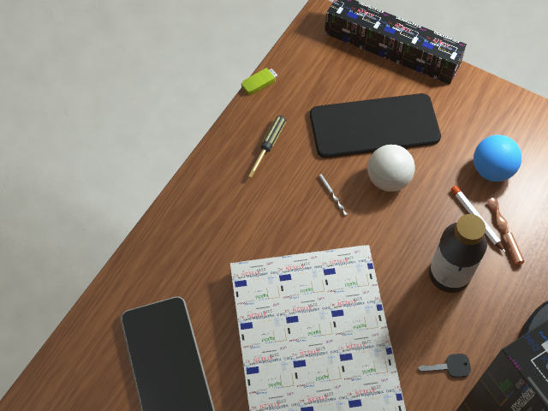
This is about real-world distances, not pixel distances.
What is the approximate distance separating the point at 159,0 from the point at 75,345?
4.836ft

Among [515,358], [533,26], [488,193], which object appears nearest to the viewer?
[515,358]

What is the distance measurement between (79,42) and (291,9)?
56.3 centimetres

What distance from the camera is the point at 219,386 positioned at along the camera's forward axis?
0.899 meters

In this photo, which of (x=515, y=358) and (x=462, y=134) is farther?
(x=462, y=134)

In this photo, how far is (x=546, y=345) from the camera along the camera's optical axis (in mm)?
694

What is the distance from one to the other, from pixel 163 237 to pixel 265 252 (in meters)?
0.124

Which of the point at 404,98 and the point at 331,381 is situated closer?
the point at 331,381

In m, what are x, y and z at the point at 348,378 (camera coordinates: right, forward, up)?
(0.079, 0.881, -0.185)

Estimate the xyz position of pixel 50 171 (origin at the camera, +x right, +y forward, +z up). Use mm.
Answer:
(-531, 1957, 80)

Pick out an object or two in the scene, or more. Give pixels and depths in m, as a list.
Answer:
- bottle [458,253]: 0.874 m

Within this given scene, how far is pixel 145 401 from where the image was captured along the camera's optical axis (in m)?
0.883

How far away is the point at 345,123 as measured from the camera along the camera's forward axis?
1.054 meters

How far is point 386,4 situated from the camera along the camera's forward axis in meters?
2.205

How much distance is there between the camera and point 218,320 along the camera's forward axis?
93.5 cm

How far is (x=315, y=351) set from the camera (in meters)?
0.895

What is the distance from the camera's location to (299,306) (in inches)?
36.24

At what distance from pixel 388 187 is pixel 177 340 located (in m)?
0.305
